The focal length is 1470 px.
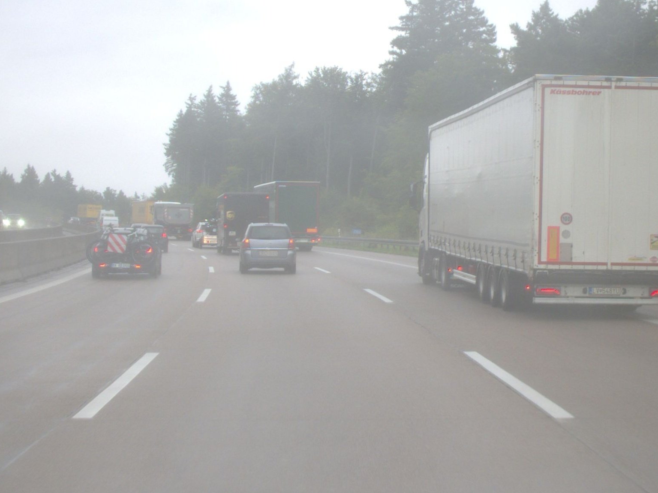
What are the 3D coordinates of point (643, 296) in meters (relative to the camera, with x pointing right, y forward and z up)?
(4.95, 23.09, -0.78)

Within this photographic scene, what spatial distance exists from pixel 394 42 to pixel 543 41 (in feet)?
7.60

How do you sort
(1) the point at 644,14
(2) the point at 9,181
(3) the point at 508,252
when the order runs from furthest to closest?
(2) the point at 9,181 > (3) the point at 508,252 > (1) the point at 644,14

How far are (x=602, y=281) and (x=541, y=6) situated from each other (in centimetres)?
435

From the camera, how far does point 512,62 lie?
74.7 feet

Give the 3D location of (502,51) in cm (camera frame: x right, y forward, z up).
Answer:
(269, 2278, 302)

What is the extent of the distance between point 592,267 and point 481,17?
4206 millimetres

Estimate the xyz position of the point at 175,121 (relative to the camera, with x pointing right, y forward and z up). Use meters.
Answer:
(-4.05, 38.95, 3.29)

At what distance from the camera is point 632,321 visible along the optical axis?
22921 millimetres

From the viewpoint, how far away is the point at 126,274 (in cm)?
3890

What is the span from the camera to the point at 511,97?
22.9m

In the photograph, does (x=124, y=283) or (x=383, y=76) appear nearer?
(x=383, y=76)

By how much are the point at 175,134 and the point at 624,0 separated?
60.1ft

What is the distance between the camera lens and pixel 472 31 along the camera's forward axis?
2283 centimetres

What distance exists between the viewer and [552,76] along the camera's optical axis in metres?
22.7

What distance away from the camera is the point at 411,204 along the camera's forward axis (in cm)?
2309

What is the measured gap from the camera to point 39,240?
38.5 metres

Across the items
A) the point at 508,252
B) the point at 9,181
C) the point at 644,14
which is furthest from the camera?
the point at 9,181

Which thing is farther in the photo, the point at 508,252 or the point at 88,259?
the point at 88,259

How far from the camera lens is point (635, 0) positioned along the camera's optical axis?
2263cm

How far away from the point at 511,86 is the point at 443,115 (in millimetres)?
1150

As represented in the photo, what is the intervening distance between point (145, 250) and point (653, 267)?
1897cm

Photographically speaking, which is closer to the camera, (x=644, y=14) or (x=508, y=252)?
(x=644, y=14)
